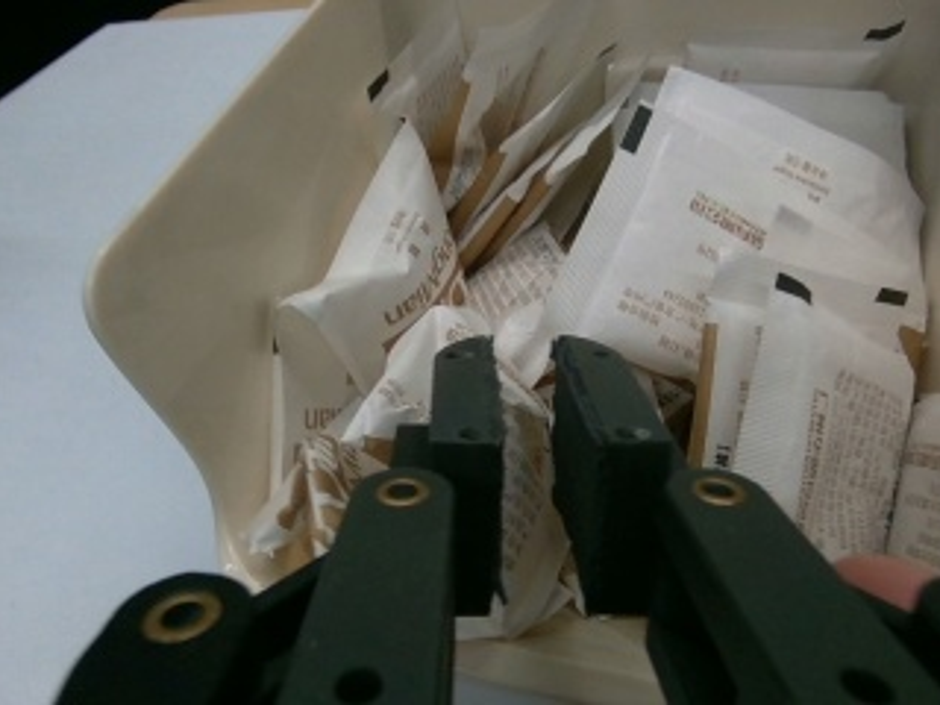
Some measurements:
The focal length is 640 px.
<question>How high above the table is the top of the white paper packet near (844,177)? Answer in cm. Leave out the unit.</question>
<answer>9.1</answer>
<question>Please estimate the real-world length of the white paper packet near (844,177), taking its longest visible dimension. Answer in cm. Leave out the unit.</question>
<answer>6.5</answer>
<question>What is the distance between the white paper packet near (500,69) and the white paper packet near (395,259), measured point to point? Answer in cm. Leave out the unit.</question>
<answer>5.1</answer>
